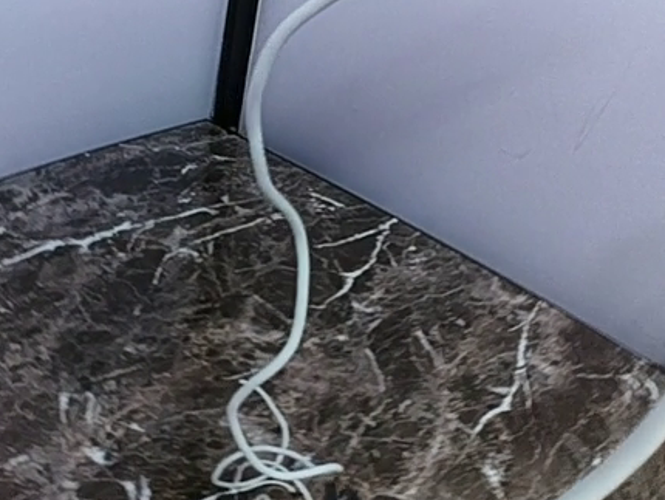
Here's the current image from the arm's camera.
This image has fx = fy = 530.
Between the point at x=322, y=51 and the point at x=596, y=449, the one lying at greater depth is the point at x=322, y=51.
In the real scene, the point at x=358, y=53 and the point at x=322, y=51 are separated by 5.3 centimeters, point to point.
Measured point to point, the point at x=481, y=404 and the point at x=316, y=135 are 42.8 centimeters apart.
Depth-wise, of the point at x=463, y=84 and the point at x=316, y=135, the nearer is the point at x=463, y=84.
